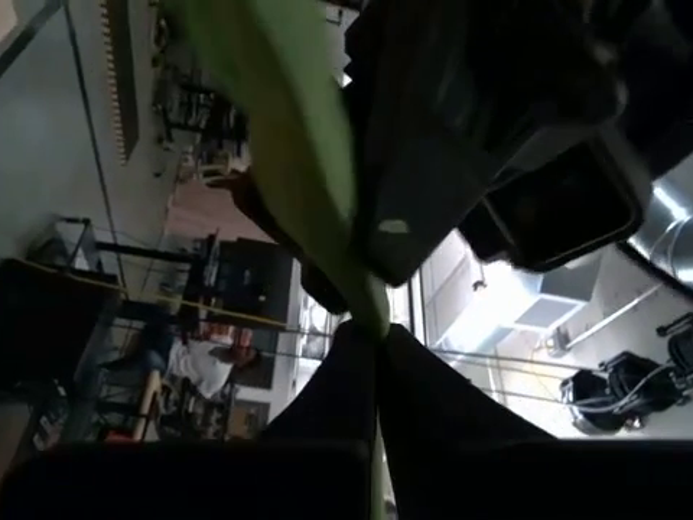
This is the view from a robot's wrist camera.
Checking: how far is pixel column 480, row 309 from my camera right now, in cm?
Depth: 318.3 cm.
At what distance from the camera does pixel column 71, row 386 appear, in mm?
Close to 2017 mm.
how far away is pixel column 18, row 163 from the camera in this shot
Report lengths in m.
Roughly 2.227 m.
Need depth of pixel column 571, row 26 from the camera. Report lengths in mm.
The camera is 100 mm from pixel column 571, row 26.
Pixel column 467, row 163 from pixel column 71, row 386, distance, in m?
Around 2.364 m, point to point.
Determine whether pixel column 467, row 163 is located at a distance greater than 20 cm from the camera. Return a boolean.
false
